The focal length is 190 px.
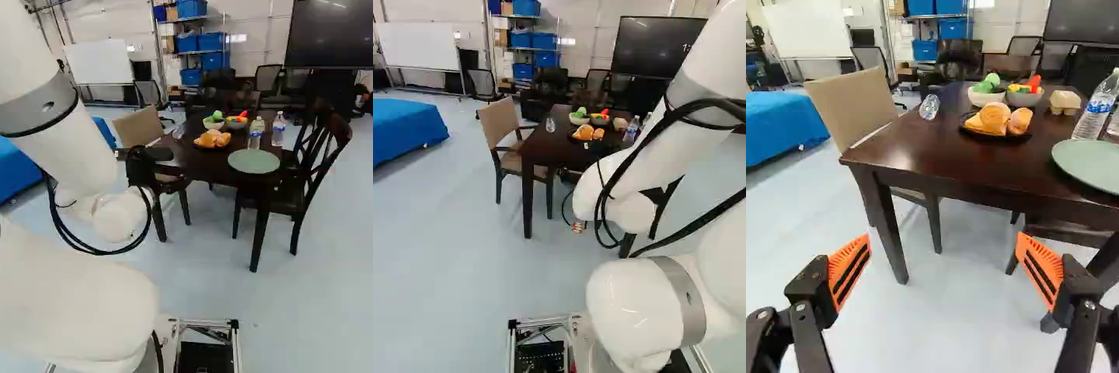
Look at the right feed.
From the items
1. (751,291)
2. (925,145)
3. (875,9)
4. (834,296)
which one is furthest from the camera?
(875,9)

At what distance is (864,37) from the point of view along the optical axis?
3.869m

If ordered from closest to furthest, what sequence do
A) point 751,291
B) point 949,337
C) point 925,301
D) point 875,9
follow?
1. point 949,337
2. point 925,301
3. point 751,291
4. point 875,9

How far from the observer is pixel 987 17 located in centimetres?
322.2

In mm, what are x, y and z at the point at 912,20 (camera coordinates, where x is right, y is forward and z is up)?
(-327, 3098, 2689)

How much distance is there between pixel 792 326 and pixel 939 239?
0.867 meters

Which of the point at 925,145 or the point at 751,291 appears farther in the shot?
the point at 751,291

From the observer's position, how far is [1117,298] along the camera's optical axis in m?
0.757

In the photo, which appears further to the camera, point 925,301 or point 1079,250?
point 1079,250

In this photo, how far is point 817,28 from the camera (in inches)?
145.63

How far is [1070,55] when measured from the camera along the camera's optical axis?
274.0 cm

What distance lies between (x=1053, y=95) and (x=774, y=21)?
568.6 centimetres

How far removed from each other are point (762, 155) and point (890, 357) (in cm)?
191.5

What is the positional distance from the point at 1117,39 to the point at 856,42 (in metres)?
4.428

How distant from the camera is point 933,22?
3482 millimetres

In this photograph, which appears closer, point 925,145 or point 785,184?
point 925,145

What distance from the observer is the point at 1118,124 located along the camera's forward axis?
0.533 metres

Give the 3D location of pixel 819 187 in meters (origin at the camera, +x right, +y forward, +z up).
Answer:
(-0.913, 1.556, -0.006)

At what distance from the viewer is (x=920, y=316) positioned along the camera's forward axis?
2.539ft

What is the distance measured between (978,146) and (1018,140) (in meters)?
0.134

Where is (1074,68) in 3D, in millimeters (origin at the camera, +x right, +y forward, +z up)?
(2088, 2629, 1735)

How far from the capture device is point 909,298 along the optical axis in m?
0.832

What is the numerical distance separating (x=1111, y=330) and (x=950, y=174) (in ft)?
1.121
